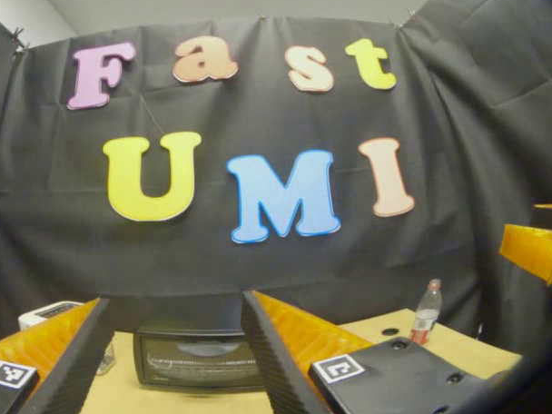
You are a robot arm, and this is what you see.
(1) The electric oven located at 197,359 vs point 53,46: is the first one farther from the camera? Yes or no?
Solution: no
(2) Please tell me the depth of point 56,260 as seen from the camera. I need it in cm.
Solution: Somewhere near 79.1 cm.
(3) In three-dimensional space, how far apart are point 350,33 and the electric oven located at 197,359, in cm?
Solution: Approximately 160.0 cm.
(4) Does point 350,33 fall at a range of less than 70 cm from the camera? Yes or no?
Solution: no
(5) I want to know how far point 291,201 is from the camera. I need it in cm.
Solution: About 99.5 cm from the camera.
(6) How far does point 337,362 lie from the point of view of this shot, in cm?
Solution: 8.7 cm from the camera.
